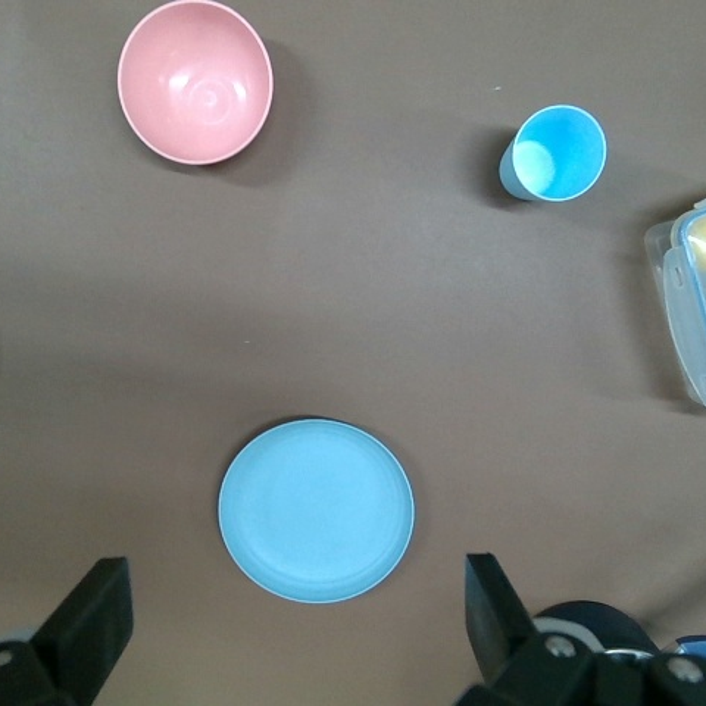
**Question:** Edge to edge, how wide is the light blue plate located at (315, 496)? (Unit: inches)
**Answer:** 8.0

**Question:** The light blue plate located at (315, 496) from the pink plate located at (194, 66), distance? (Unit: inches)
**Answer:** 17.2

